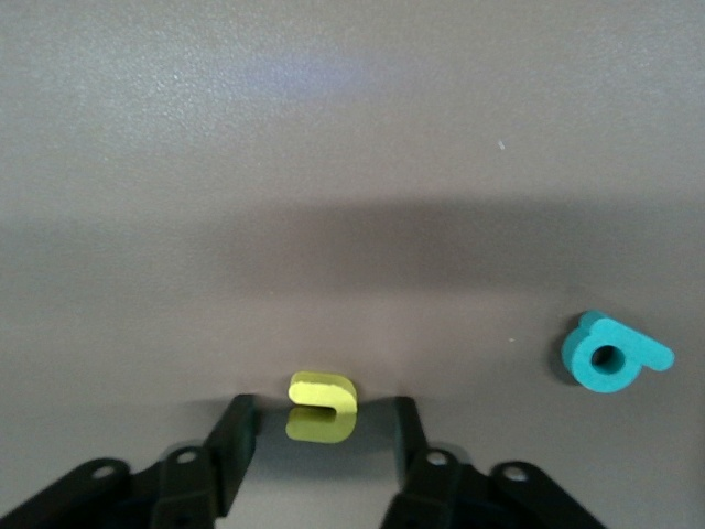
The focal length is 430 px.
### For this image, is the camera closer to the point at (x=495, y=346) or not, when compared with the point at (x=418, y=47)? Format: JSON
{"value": false}

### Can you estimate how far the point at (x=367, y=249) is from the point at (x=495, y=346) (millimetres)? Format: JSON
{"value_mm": 57}

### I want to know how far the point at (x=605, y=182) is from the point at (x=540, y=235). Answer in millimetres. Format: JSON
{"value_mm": 26}

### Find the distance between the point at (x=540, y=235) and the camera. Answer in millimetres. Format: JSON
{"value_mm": 139}

